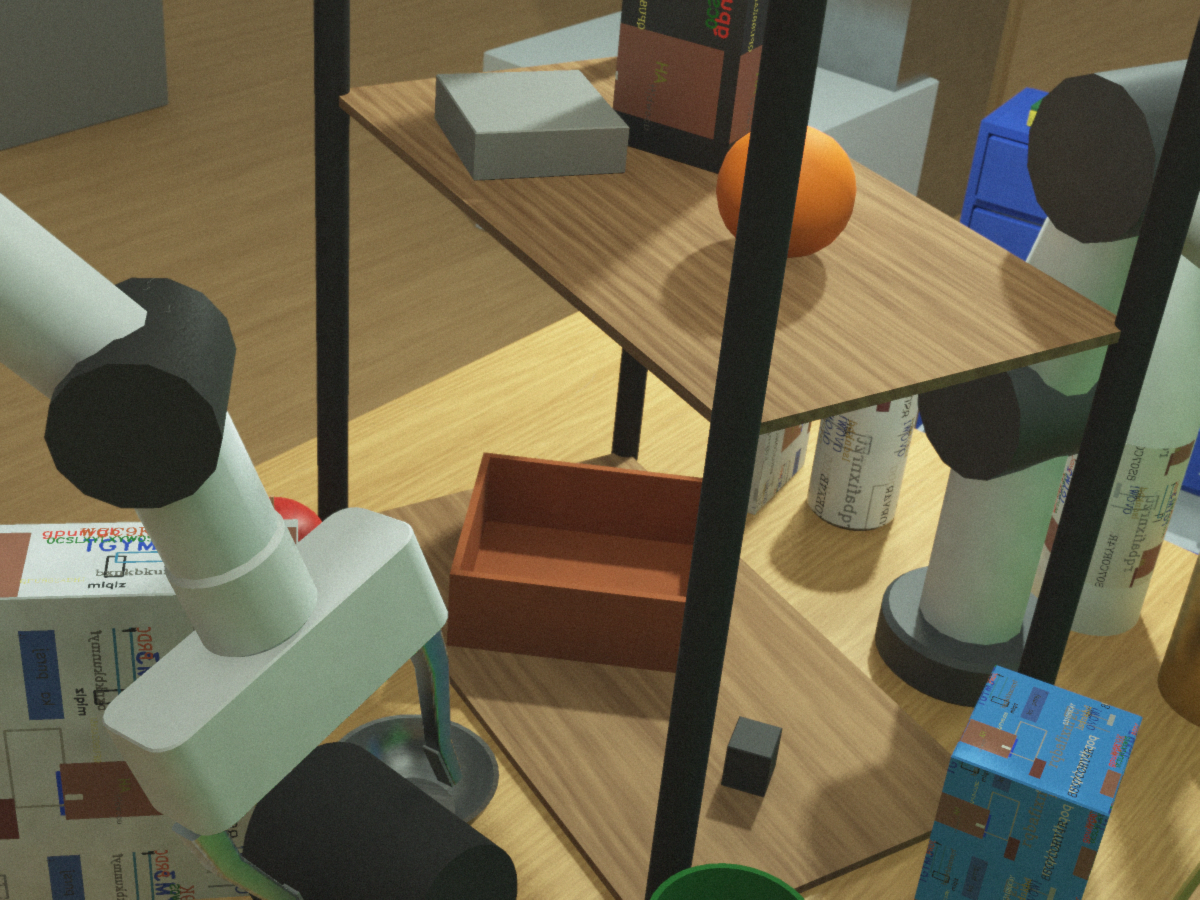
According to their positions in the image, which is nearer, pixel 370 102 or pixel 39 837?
pixel 39 837

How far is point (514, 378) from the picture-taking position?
1358mm

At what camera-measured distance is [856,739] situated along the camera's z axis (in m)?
1.008

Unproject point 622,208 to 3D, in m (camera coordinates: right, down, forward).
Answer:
(0.012, -0.127, 0.877)

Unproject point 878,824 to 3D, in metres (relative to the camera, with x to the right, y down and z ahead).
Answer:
(0.158, 0.213, 0.948)

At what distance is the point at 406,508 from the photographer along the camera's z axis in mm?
1177

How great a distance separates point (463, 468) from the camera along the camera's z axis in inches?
48.74

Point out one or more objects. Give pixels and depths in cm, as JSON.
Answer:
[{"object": "block", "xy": [751, 756], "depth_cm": 94.6}, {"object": "bin", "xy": [574, 546], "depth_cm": 114.9}]

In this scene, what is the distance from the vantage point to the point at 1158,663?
110.7 cm

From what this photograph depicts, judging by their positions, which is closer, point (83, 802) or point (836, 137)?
point (83, 802)

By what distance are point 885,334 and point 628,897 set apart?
333 millimetres

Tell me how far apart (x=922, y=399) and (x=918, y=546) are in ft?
0.738

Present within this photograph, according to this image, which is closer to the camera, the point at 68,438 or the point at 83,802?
the point at 68,438

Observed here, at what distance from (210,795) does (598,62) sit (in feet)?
1.976

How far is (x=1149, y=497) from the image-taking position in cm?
106.9

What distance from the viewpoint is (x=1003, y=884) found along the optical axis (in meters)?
0.719

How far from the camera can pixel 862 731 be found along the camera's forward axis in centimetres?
101.5

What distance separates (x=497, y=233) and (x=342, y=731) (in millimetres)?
327
